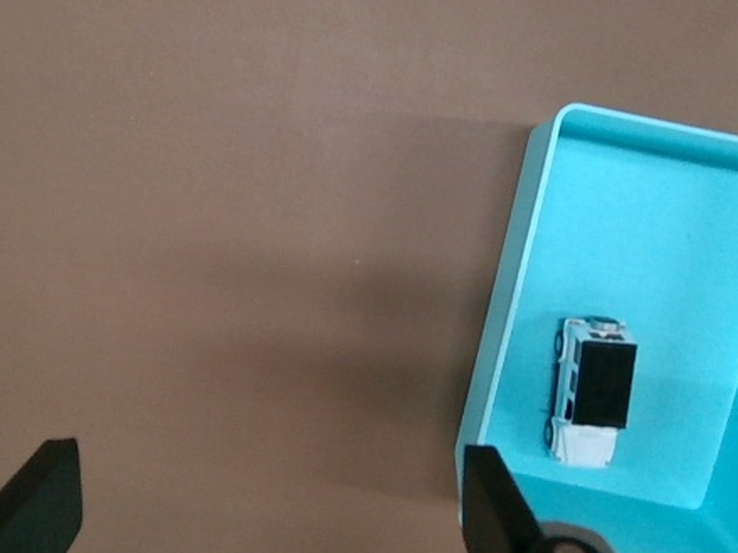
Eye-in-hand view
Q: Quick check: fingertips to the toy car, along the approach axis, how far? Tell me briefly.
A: Something like 33.4 centimeters.
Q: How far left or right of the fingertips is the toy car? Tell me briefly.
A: Maybe 22.8 centimeters right.
